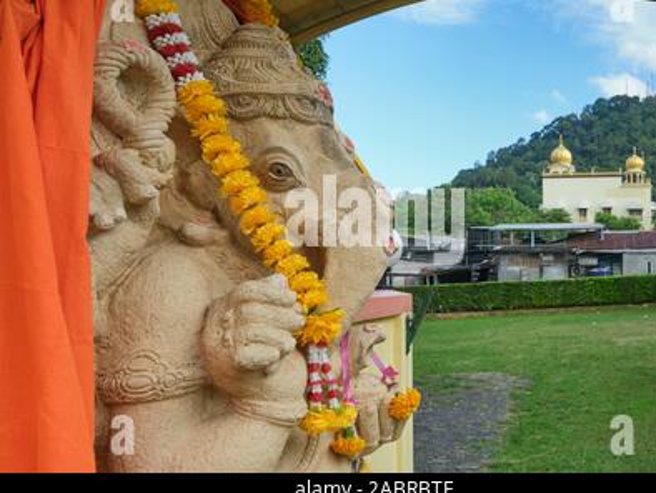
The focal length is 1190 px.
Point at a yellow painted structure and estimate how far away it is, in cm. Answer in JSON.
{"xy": [403, 365], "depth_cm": 490.3}
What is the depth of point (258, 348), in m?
2.763
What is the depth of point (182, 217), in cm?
301.0
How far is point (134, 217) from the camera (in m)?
2.831
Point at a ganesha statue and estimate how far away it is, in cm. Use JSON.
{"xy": [202, 260], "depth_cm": 296.0}
